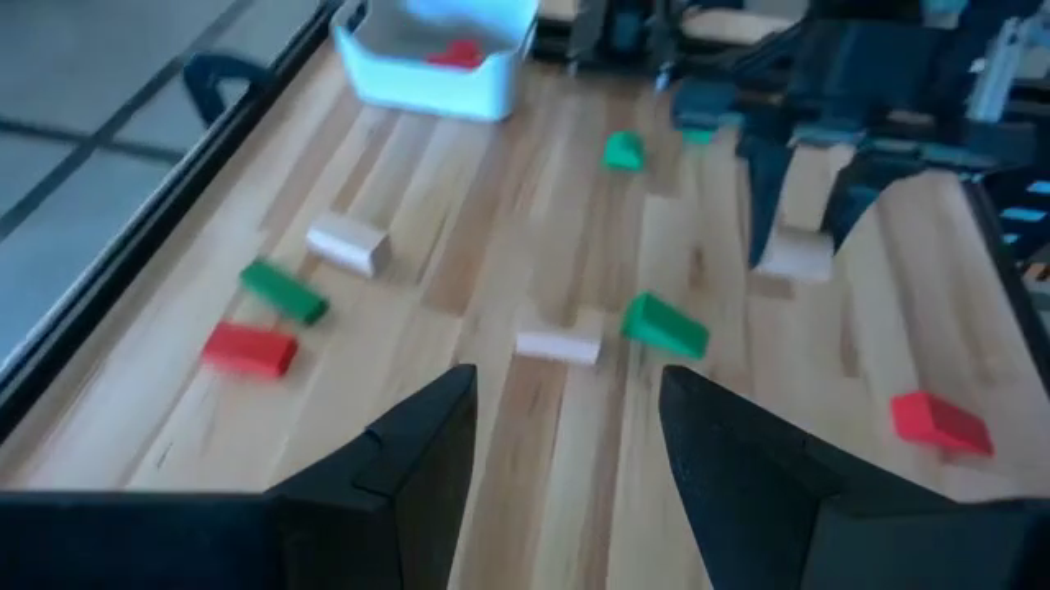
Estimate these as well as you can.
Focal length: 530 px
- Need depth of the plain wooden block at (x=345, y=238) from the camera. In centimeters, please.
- 43.2 centimeters
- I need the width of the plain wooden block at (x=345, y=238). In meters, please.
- 0.038 meters
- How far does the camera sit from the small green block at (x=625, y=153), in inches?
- 20.7 inches
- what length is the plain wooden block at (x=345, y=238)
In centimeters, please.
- 6.9 centimeters
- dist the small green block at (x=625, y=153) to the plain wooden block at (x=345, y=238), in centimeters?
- 28.0 centimeters
